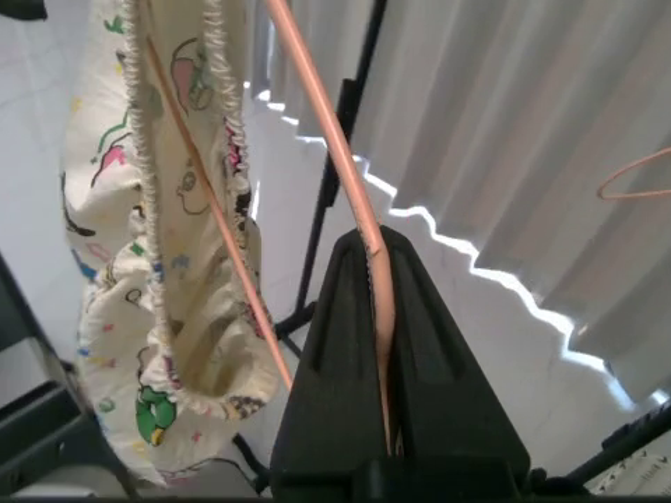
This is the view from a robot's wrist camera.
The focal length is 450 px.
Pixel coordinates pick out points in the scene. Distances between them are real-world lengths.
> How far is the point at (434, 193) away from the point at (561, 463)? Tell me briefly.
Roughly 3.0 ft.
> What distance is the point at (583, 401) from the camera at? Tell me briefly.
I'd say 4.3 ft.
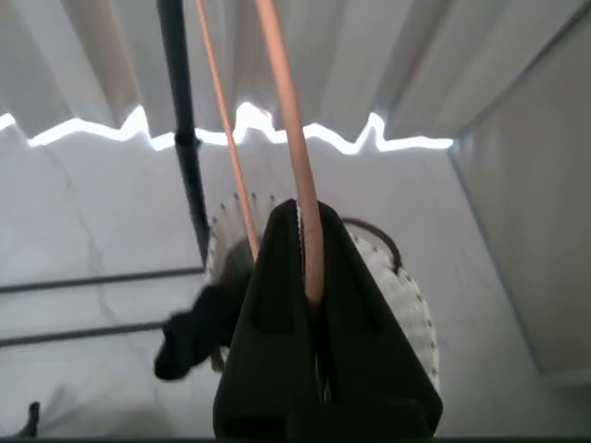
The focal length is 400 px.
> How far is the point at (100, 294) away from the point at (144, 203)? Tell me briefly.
Roughly 1.0 ft.
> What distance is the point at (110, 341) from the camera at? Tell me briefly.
I'd say 3.4 ft.
